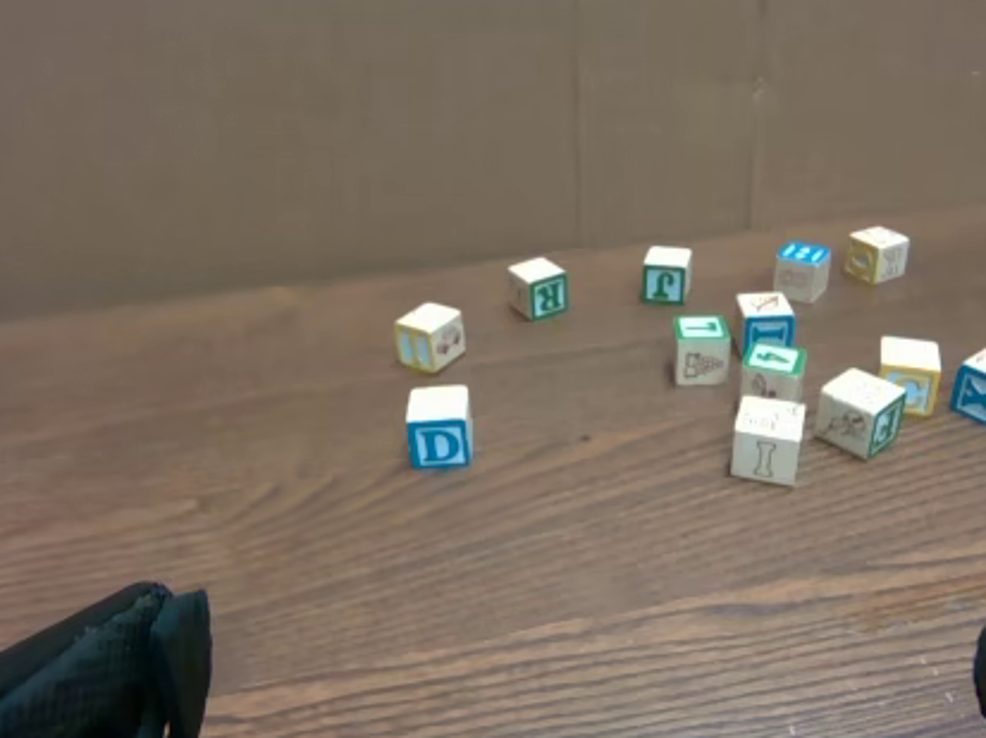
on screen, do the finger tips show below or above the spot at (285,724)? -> Above
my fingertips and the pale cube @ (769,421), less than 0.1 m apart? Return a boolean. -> False
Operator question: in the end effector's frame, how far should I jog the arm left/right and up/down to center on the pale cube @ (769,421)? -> 0.098 m right, then 0.118 m down
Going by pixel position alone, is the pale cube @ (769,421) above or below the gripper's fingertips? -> Above
